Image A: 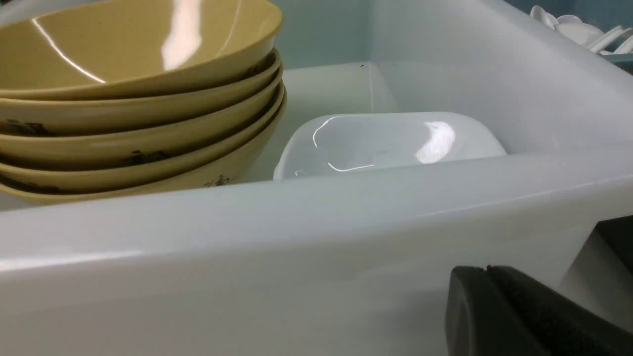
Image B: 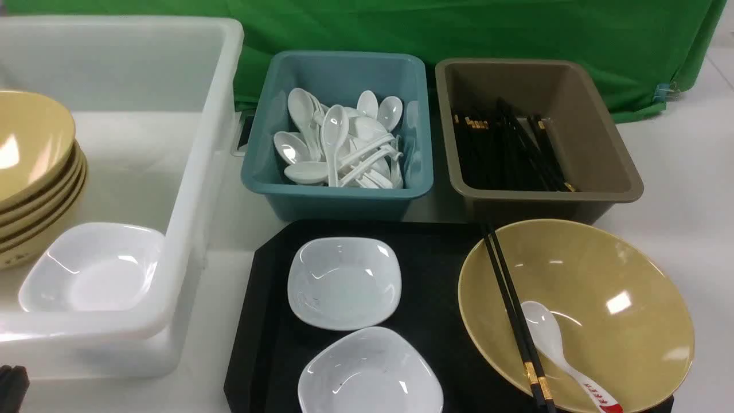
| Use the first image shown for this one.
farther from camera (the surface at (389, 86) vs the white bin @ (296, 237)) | The surface at (389, 86). |
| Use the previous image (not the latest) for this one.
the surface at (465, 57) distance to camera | 31.0 cm. |
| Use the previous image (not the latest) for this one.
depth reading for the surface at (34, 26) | 31.2 cm. |
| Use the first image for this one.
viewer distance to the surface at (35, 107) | 21.0 cm. |
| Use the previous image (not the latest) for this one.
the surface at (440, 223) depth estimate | 12.3 cm. |
